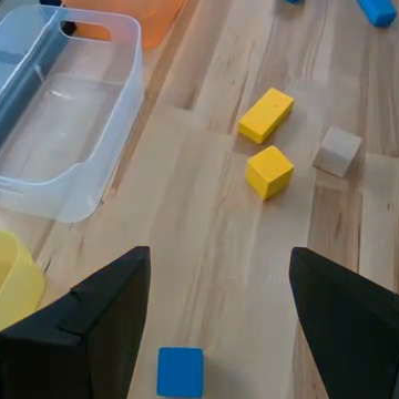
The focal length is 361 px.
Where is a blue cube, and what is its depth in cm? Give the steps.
Location: (180, 369)
Edges: (156, 372), (204, 372)
Size in pixels = 204 - 156 = 48 px
Physical size ~ 3.2 cm
Distance from the camera = focal length * physical size / size in pixels = 361 * 3.2 / 48 = 24.1 cm
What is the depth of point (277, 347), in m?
0.269
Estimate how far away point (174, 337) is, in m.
0.275
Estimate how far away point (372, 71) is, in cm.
40.5
